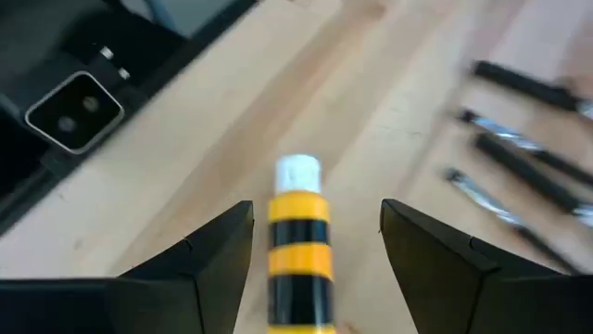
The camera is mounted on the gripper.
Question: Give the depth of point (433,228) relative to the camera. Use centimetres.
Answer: about 8.0 centimetres

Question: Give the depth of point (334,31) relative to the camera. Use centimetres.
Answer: about 24.6 centimetres

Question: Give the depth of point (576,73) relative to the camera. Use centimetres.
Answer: about 22.6 centimetres

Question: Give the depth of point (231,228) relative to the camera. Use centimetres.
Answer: about 8.2 centimetres

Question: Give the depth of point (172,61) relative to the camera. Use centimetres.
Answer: about 23.4 centimetres

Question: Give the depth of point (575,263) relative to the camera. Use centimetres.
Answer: about 17.3 centimetres

